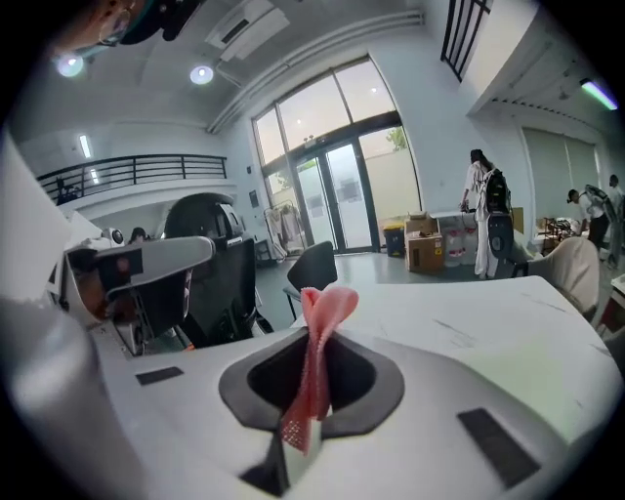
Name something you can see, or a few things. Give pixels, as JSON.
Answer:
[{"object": "board", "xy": [547, 362]}, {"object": "cloth", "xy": [326, 305]}]

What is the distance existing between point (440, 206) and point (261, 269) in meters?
4.220

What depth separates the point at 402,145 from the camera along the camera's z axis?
7.051 ft

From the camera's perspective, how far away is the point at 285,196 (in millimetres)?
3592

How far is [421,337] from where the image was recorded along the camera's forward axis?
0.220 meters

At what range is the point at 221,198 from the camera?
0.437 meters

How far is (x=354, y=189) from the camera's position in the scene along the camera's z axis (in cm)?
285.8

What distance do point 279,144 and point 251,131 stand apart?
110.1 cm

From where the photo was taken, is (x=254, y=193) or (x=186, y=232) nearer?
(x=186, y=232)

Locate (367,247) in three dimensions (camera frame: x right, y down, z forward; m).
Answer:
(1.150, -0.150, 3.127)

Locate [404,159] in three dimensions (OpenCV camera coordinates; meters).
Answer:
(1.674, -1.775, 2.228)

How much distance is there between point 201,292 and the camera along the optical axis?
363 mm

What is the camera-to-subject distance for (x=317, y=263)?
1.045 meters

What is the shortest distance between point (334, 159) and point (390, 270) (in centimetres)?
250.1

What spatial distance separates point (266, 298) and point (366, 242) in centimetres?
232.5

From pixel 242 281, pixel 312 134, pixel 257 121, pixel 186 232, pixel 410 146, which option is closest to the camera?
pixel 186 232

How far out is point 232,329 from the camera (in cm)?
52.9

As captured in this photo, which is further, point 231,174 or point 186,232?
point 231,174
